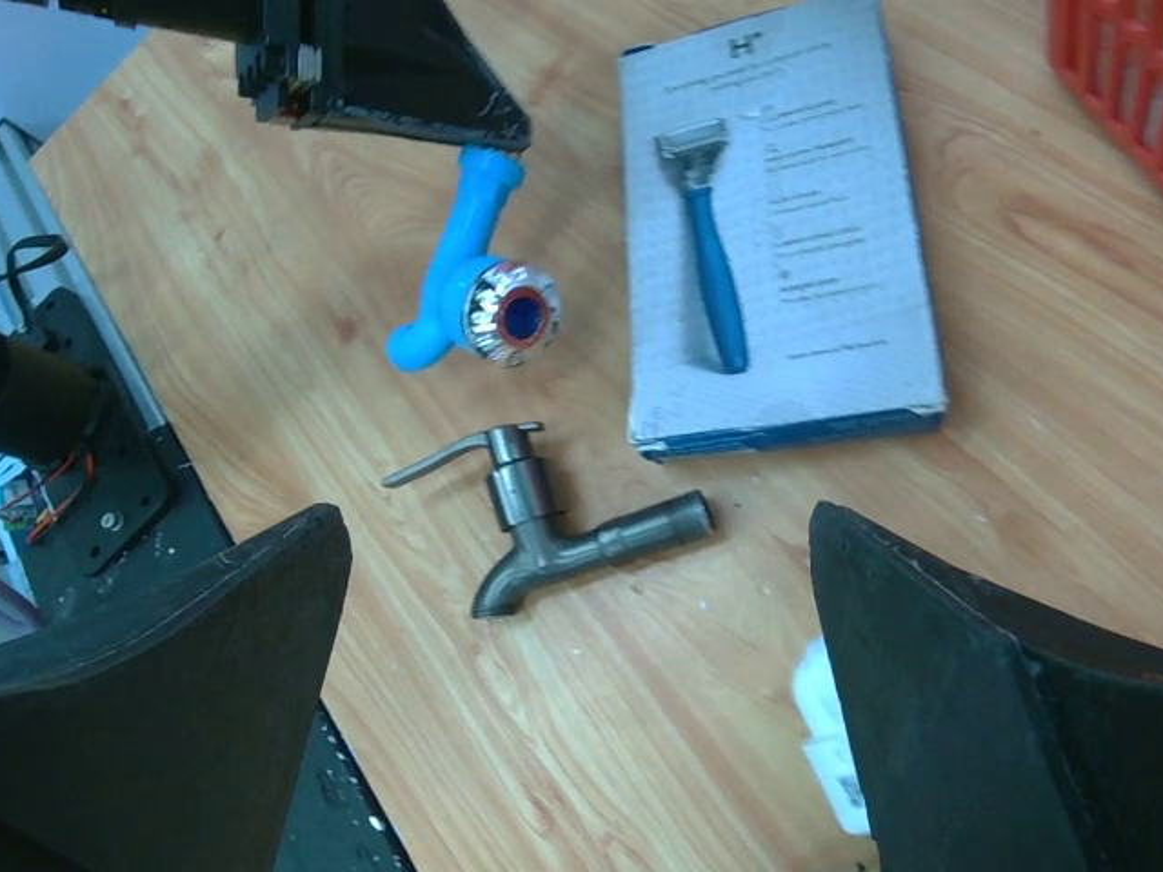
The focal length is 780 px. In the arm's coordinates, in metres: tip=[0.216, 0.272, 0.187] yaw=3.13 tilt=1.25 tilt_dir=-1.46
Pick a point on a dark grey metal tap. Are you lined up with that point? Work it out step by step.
Dark grey metal tap: at (553, 554)
Going straight down, the gripper lands at: (722, 624)
Gap right in the image ~ -0.063 m
Gap up in the image ~ 0.028 m
Image right, in the arm's axes = (cos(yaw), sin(yaw)) = (cos(3.13), sin(3.13)) = (-1.000, 0.012)
Image up, in the arm's axes = (-sin(yaw), cos(yaw)) = (-0.012, -1.000)
Move = gap right * image right + gap up * image up = -0.063 * (-1.000, 0.012) + 0.028 * (-0.012, -1.000) = (0.063, -0.029) m
New position = tip + move = (0.216, 0.272) + (0.063, -0.029) = (0.279, 0.243) m
Distance to move = sqrt(0.063**2 + (-0.029)**2) = 0.069 m
Lined up (within 0.02 m)? 0.069 >= 0.02, so no
